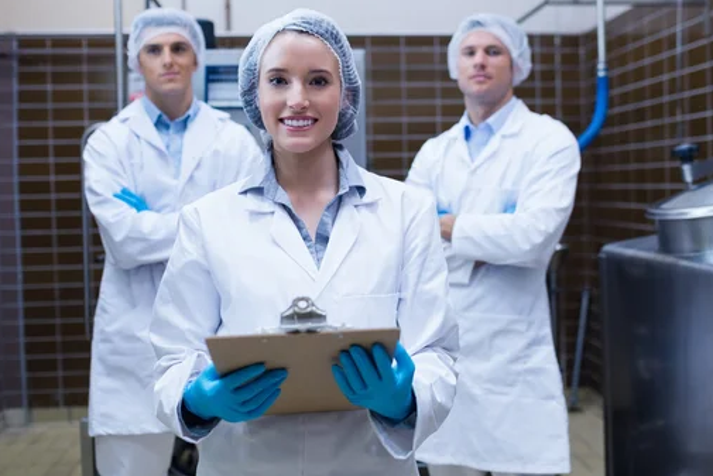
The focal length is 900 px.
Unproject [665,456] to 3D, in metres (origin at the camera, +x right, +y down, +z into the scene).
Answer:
(0.70, 0.49, 2.02)

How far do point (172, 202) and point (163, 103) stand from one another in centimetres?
30

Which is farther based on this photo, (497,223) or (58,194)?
(58,194)

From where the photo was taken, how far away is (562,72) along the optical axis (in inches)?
166

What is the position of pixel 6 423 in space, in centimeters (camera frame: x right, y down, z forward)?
(-156, 83, 405)

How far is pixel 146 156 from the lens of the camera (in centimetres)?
235

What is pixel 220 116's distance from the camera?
2492 millimetres

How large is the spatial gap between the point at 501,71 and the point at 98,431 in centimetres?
142

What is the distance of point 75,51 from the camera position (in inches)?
159

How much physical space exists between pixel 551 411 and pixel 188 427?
4.04 feet

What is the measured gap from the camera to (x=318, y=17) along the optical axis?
129 cm

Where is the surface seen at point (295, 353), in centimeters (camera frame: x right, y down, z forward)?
(-7, 14, 106)

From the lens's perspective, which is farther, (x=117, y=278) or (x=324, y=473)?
(x=117, y=278)

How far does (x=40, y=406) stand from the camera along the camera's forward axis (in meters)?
4.11

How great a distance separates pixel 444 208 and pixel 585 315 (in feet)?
5.88

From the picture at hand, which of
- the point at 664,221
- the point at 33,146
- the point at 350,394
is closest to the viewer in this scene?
the point at 350,394

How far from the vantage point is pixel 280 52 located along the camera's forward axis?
1263 millimetres

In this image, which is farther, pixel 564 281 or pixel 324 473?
pixel 564 281

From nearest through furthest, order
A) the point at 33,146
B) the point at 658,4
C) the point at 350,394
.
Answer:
the point at 350,394, the point at 658,4, the point at 33,146

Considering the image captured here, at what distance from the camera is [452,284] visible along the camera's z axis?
90.3 inches

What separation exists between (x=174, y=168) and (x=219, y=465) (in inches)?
49.1

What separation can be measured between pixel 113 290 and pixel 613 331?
1.28 metres

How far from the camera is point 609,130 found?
399cm
